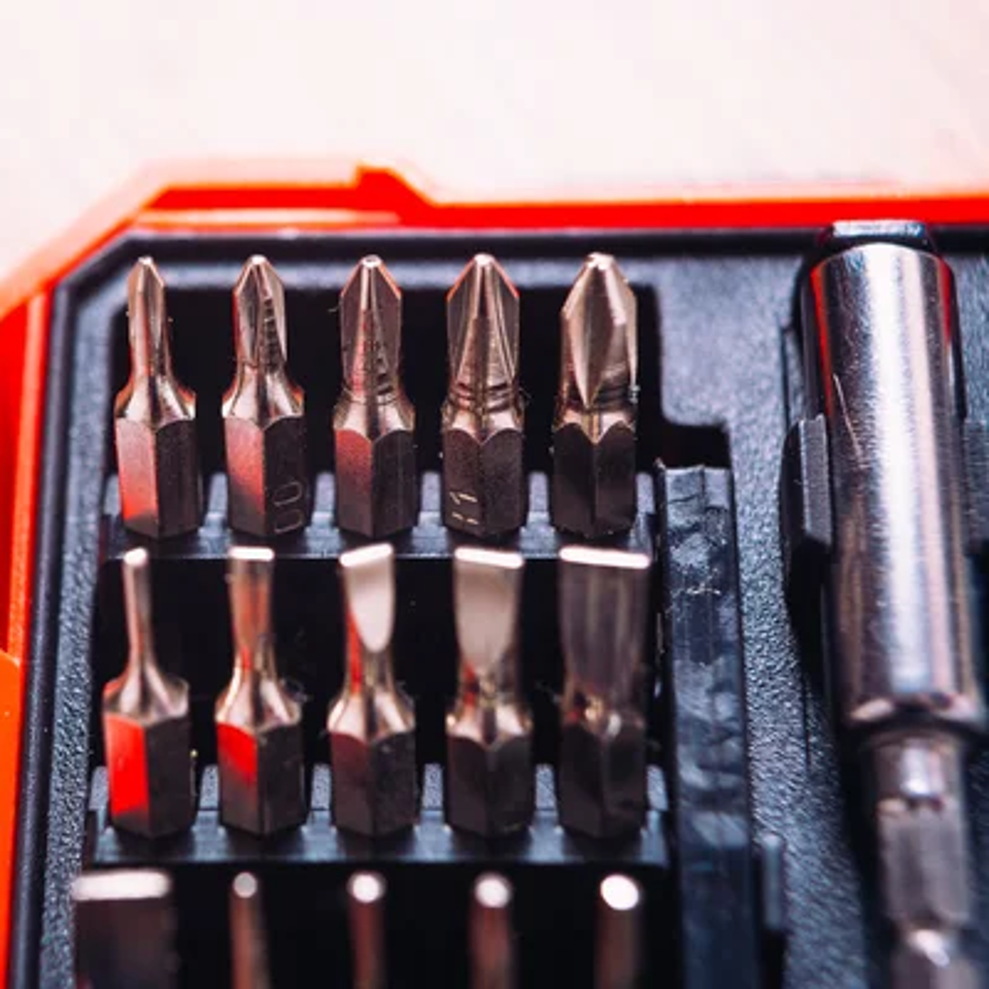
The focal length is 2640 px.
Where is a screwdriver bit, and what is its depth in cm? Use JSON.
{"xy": [147, 725], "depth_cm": 20.1}
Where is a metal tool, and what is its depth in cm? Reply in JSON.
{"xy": [372, 708], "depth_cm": 20.2}
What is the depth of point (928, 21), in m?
0.258
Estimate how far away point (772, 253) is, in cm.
22.9
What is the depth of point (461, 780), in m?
0.203
